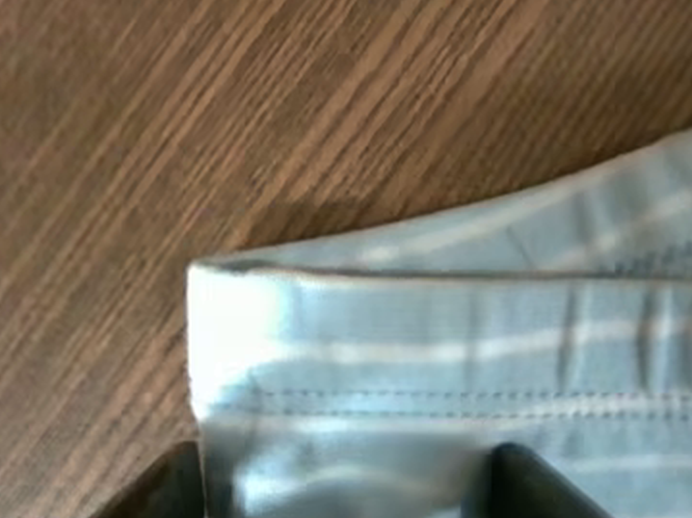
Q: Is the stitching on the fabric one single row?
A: No, there are two parallel rows of stitching.
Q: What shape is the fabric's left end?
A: It is squared off, with a fairly sharp upper corner.
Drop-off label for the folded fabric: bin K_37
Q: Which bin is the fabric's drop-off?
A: The fabric's drop-off is bin K_37.
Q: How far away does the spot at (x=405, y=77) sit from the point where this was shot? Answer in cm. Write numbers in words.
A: Eleven centimetres
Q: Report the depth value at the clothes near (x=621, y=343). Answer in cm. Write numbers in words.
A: Nine centimetres
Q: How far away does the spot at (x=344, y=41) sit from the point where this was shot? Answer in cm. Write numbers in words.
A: Eleven centimetres
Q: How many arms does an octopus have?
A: An octopus has eight arms.
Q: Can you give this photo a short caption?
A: A pale blue striped fabric with a stitched hem lies on a brown wood-grain surface.
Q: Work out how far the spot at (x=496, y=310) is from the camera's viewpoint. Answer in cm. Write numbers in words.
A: Ten centimetres
